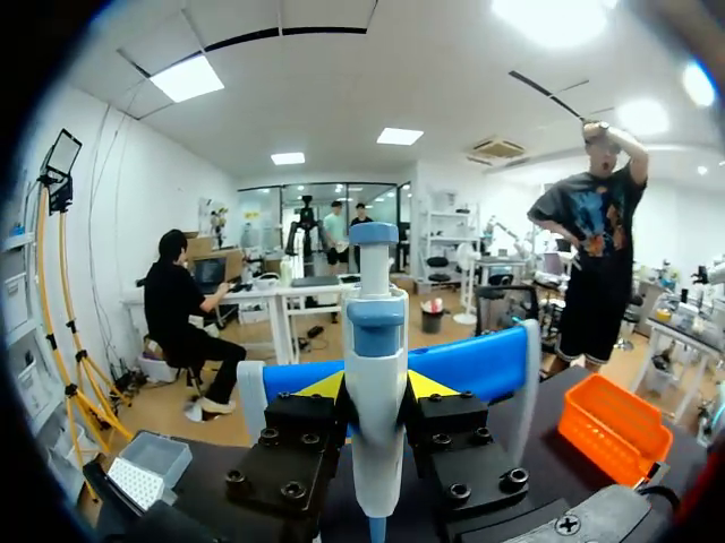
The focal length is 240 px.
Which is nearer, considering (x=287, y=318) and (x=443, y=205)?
(x=287, y=318)

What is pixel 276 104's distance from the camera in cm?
199.9

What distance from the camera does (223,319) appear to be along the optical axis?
2.654 m

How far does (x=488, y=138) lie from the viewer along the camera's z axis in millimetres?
2894

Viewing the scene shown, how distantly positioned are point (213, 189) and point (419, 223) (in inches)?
163.54

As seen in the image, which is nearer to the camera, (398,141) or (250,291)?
(250,291)

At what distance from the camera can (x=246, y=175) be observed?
15.483 feet

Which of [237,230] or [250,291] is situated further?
[237,230]

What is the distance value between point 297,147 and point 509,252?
398.2 centimetres

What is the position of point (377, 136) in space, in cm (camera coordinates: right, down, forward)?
(5.7, -229.8, 325.2)

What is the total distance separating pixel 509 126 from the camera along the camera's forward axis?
2.321 m

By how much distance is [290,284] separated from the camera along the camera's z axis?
170.4 cm

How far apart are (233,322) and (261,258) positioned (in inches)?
46.25

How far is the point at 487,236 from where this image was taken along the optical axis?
8.655ft

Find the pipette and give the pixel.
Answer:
[374, 341]

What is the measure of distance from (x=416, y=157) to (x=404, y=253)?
2355mm

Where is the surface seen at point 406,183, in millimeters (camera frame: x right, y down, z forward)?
(729, -2274, 5131)

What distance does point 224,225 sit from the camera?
4207mm
